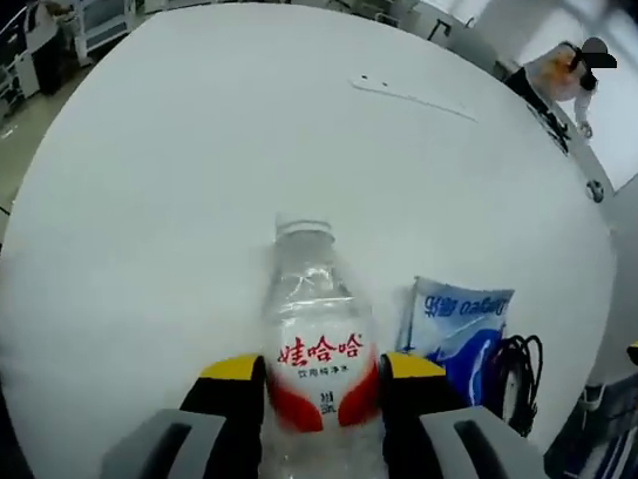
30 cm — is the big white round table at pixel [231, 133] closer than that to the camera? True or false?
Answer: True.
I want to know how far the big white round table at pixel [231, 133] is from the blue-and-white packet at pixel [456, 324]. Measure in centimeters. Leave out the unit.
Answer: 24.7
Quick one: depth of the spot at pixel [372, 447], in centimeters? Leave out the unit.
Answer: 11.6
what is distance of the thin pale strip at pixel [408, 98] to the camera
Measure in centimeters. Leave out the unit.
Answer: 32.2
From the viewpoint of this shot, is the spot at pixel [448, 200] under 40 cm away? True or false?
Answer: True.
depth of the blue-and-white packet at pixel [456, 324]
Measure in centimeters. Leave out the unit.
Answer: 15.3
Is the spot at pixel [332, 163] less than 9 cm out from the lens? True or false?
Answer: False.
